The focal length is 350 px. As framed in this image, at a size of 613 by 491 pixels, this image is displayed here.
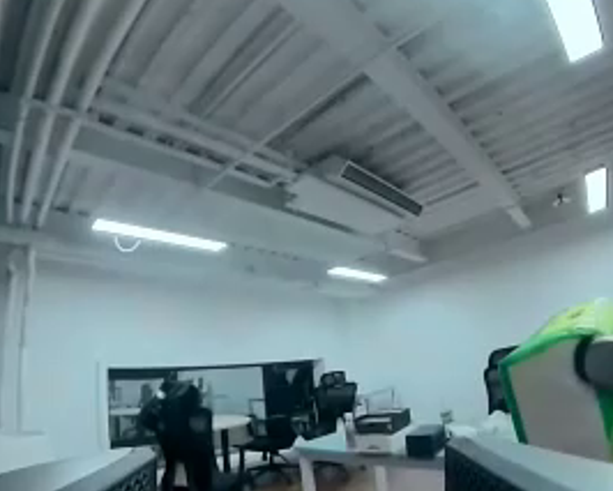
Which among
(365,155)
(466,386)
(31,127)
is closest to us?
(31,127)

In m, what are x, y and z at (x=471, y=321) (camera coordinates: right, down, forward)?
(2.319, 1.055, 4.565)

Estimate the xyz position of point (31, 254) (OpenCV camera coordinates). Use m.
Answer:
(-2.668, 0.065, 2.836)

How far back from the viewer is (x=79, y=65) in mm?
1583

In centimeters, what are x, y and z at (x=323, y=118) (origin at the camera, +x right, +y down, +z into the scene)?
(13.4, -96.9, 257.7)

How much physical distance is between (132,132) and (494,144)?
3.073 m

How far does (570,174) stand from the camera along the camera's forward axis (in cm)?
343.0

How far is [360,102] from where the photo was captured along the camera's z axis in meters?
2.428

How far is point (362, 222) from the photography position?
3.727m

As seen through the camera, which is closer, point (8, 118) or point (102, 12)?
point (102, 12)

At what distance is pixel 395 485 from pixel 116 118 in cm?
399.4

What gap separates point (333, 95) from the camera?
92.86 inches

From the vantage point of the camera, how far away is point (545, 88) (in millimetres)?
2271

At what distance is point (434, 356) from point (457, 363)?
13.96 inches

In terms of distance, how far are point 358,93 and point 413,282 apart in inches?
142.03

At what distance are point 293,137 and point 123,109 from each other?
4.264ft

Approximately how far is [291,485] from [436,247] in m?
3.838

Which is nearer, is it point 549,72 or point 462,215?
point 549,72

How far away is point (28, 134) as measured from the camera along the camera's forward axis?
5.749ft

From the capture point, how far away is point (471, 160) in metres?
2.829

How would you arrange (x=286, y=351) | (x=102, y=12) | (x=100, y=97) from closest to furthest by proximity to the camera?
(x=102, y=12) → (x=100, y=97) → (x=286, y=351)

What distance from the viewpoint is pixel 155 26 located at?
1711 millimetres

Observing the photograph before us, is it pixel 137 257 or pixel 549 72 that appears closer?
pixel 549 72
